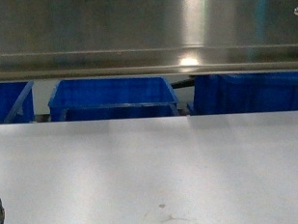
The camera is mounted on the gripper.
What depth does the camera see the point at <29, 204> at, in cm? Number only.
39.2
Depth of the point at <91, 137> from the viewer, in cm? Number only.
50.1
Taking depth into account, what's the distance between the point at <229, 190> and the point at <187, 185>, in cm? Number only.
4.5
how far away is the point at <132, 91> from the camera in this shot
Give it in cm. Number only.
146.5
Find the distance between the point at <268, 162> and the camera. Give it in cm. Number only.
46.2
how far away is the point at <229, 190> from the camera in this shot
Give it in cm. Number only.
41.6
So how far is the point at <29, 204> from the point at <268, 162>, in cm? Number only.
27.3
Of the point at <67, 130> and the point at <187, 185>, which lies nearer to the camera?
point at <187, 185>
